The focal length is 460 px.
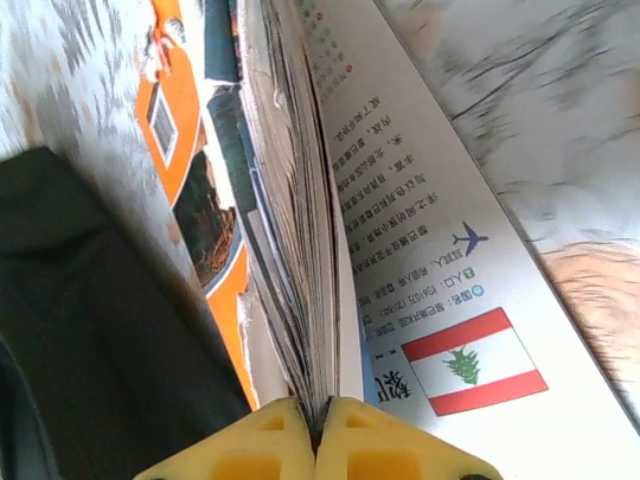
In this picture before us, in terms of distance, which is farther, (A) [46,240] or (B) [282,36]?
(A) [46,240]

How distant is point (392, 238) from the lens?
161mm

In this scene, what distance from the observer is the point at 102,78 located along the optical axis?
302mm

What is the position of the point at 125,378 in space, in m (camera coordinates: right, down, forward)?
(-0.110, 0.078, 0.256)

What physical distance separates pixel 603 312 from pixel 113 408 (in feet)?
0.756

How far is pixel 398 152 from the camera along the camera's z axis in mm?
149

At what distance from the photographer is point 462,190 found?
0.447 feet

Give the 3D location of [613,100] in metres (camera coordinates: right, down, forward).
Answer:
(0.065, -0.031, 0.103)

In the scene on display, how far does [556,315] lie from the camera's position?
12.7 centimetres

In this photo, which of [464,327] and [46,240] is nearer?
[464,327]

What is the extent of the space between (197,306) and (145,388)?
2.51 inches

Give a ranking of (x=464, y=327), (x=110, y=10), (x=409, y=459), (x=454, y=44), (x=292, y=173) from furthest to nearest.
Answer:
1. (x=110, y=10)
2. (x=464, y=327)
3. (x=454, y=44)
4. (x=292, y=173)
5. (x=409, y=459)

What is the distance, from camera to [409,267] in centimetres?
16.0

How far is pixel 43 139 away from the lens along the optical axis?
0.459m

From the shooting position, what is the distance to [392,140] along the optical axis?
0.149 meters

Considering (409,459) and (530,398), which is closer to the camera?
(409,459)

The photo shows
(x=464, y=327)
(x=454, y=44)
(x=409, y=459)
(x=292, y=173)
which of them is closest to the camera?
(x=409, y=459)

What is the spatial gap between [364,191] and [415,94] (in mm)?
39

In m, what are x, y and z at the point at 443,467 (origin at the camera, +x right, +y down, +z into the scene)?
(0.017, 0.032, 0.064)

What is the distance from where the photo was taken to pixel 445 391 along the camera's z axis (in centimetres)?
16.5

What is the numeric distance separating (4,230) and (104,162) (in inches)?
3.39

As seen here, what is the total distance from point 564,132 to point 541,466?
0.103 m
